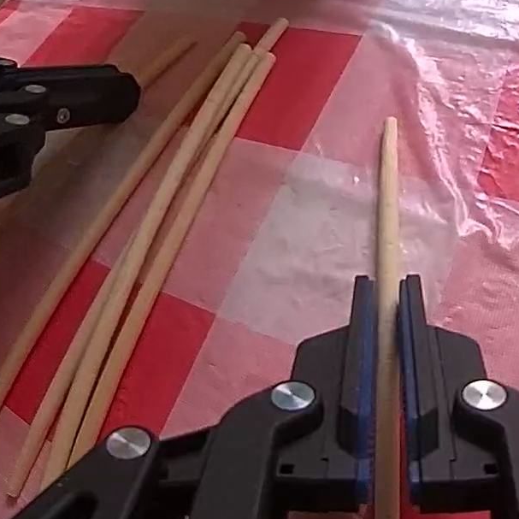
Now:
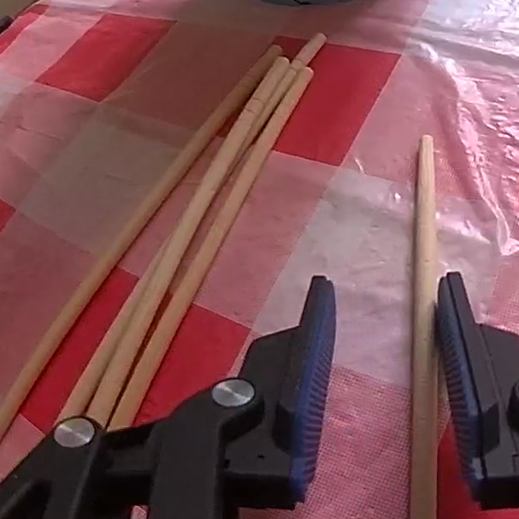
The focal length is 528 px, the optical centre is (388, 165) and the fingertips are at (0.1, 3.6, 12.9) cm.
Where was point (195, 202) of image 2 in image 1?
[161, 192]
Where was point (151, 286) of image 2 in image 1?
[121, 277]
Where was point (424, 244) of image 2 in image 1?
[387, 230]
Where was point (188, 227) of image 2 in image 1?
[155, 218]
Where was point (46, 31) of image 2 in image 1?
[19, 26]
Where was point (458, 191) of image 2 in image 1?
[416, 172]
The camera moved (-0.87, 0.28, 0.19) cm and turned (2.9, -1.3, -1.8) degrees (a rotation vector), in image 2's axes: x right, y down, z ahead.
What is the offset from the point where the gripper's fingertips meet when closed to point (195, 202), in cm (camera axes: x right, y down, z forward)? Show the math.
Match in image 1: (161, 192)
Lens distortion: too large to triangulate
Estimated depth ≈ 14.8 cm
Right of the camera ≈ -5.7 cm
Down from the camera ≈ 1.1 cm
Offset = (right, down, depth) - fingertips = (-5.7, 1.1, 14.8) - (0.1, 3.6, 12.9) = (-5.8, -2.5, 1.9) cm
Is that point where the fingertips would close? no
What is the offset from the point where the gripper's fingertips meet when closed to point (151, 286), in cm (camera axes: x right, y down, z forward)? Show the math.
Match in image 1: (121, 277)
Lens distortion: too large to triangulate
Estimated depth ≈ 13.1 cm
Right of the camera ≈ -6.5 cm
Down from the camera ≈ 3.3 cm
Offset = (right, down, depth) - fingertips = (-6.5, 3.3, 13.1) - (0.1, 3.6, 12.9) = (-6.6, -0.3, 0.2) cm
Is that point where the fingertips would close? no
